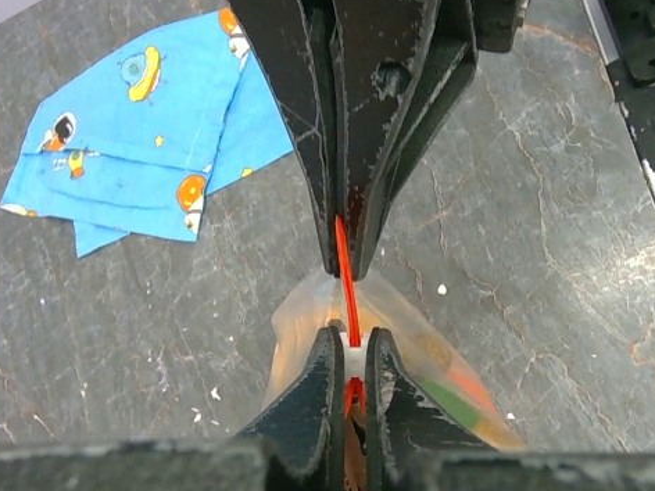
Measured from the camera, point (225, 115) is 504 mm away.
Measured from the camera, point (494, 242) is 377 mm away.
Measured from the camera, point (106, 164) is 541 mm away.
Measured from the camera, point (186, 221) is 493 mm away.
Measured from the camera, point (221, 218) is 482 mm away.
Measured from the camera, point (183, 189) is 502 mm away.
